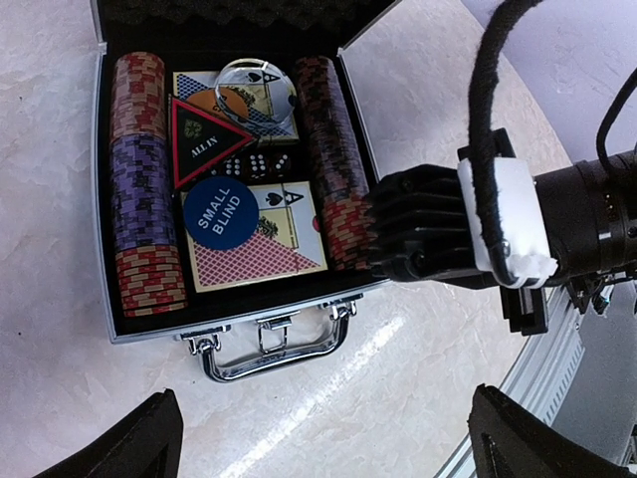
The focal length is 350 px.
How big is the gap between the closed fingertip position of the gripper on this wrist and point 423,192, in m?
0.073

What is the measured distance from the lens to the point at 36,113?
0.196m

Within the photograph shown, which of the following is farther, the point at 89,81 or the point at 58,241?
the point at 89,81

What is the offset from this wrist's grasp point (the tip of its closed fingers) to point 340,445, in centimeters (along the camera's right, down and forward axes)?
(1.5, 10.8, 14.5)

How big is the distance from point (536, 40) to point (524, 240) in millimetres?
635

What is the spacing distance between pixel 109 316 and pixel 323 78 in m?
0.224

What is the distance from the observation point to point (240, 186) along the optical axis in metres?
0.223

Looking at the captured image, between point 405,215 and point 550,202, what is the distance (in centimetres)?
8.7

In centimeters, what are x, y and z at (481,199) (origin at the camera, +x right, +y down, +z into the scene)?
(4.1, -1.0, 8.4)

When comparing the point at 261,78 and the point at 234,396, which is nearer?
the point at 234,396

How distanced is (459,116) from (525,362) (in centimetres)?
30.5

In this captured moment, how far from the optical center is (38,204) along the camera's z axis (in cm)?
18.9

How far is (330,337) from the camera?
247 millimetres

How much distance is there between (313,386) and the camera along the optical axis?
0.795 ft

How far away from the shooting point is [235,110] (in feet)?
0.752

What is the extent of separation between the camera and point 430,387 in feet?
0.931

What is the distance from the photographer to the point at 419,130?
349 mm

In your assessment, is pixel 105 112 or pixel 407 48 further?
pixel 407 48

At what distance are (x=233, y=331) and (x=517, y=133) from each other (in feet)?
1.519

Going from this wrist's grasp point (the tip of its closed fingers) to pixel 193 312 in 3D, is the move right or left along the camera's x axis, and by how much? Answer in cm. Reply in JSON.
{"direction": "left", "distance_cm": 7.4}

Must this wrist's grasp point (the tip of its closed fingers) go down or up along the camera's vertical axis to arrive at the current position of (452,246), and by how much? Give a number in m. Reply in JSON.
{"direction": "up", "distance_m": 0.049}

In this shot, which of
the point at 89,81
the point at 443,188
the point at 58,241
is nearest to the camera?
the point at 443,188

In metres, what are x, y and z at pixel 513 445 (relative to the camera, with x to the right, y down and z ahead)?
(0.047, 0.050, 0.066)

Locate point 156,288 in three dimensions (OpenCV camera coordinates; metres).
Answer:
(-0.088, 0.026, 0.174)

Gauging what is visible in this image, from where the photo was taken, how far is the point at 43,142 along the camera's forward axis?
19.6 cm

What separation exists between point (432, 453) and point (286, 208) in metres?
0.252

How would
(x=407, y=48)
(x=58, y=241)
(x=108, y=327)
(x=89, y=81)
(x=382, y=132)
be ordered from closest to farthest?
(x=108, y=327) → (x=58, y=241) → (x=89, y=81) → (x=382, y=132) → (x=407, y=48)
